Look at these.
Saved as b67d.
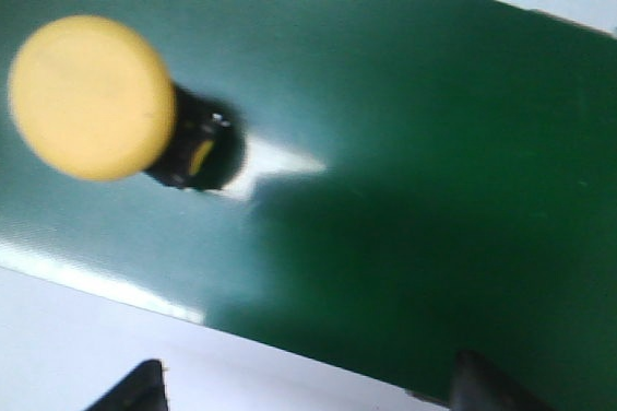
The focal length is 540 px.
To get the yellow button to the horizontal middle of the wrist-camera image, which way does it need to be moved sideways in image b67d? Right
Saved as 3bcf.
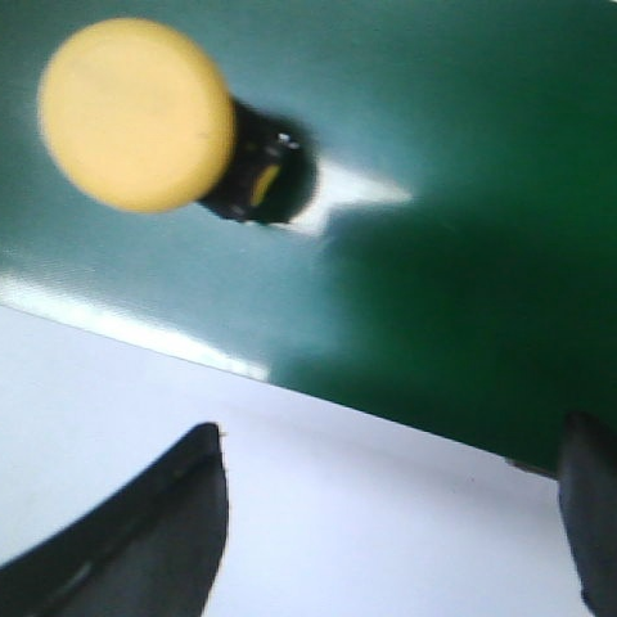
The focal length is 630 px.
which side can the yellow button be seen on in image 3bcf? Left
